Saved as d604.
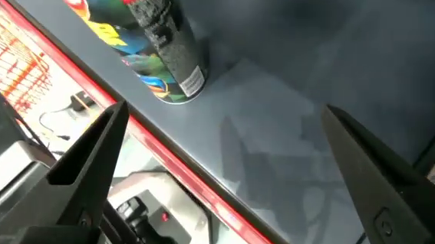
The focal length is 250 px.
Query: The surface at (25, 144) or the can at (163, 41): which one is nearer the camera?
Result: the can at (163, 41)
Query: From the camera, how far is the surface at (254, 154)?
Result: about 24.8 cm
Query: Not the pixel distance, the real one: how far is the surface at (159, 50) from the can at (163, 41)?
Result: about 0.8 cm
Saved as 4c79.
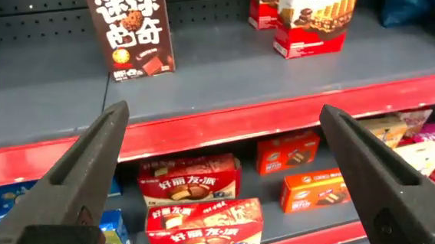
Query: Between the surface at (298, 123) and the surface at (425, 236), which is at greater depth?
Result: the surface at (298, 123)
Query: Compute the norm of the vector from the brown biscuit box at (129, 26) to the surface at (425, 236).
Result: about 31.3 cm
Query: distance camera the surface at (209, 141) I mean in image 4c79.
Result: about 28.8 cm
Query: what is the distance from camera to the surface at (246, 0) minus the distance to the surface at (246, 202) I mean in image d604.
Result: about 5.6 cm
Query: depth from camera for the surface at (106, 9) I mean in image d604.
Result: about 12.2 cm
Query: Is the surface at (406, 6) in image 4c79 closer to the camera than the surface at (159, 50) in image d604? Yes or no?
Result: no
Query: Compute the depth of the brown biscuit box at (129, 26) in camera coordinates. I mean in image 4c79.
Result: about 29.3 cm
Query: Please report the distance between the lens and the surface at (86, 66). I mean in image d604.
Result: about 29.8 cm
